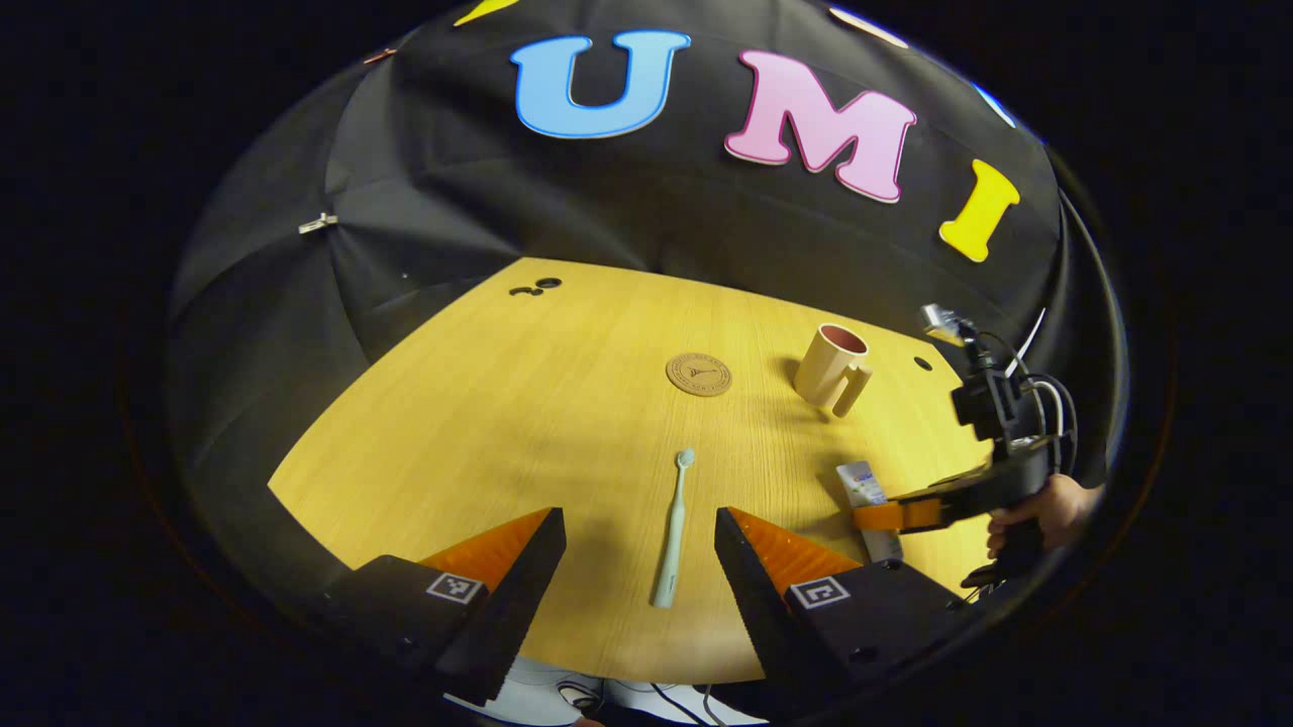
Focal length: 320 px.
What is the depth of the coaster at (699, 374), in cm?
44.4
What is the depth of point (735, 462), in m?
0.315
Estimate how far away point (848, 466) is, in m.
0.277
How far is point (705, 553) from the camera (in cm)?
22.7
